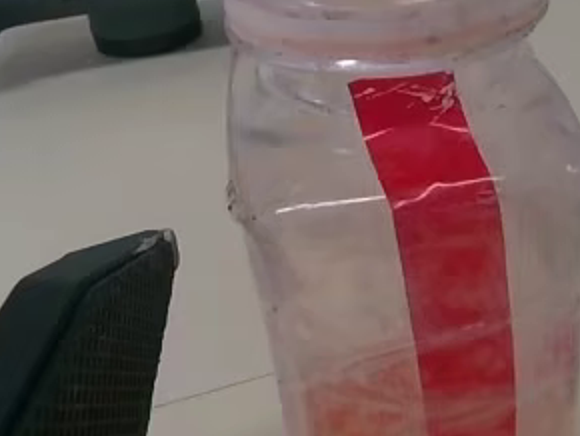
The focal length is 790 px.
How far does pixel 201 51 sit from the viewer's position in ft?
1.52

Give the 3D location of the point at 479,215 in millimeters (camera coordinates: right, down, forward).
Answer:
(22, 0, 90)

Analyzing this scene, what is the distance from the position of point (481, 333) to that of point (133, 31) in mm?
397

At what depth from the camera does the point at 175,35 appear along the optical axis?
1.529 feet

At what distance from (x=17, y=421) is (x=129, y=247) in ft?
0.10

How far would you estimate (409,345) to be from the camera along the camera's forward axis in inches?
3.91

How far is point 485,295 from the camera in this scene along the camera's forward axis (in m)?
0.10

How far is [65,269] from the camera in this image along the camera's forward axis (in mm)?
86

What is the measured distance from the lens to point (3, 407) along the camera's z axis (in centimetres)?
6.5

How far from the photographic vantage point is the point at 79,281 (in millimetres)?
80

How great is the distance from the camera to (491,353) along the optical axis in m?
0.10

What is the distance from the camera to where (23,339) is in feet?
0.24

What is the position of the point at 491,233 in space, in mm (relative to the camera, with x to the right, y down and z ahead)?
(24, 2, 92)

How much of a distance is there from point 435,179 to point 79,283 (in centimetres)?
4.0

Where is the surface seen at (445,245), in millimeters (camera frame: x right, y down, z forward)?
(18, 3, 92)

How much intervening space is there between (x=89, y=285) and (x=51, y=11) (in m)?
0.39

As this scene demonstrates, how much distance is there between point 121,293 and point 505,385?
0.168ft
